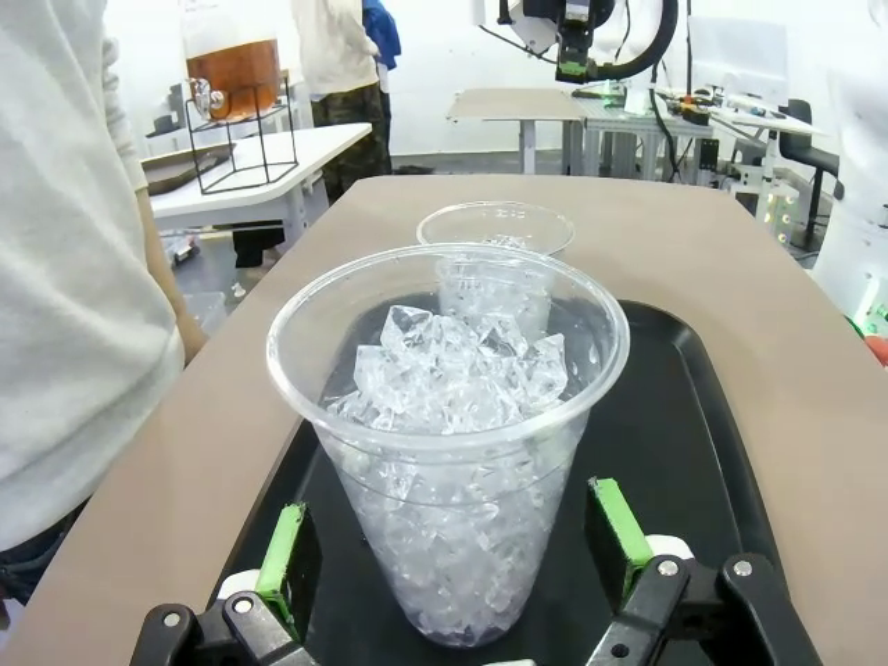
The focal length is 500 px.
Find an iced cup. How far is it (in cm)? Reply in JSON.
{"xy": [454, 509], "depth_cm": 11.6}
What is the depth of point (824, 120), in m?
2.834
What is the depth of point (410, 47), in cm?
350.9
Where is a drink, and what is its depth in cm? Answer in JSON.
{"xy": [242, 72], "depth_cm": 63.6}
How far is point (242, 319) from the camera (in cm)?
41.8
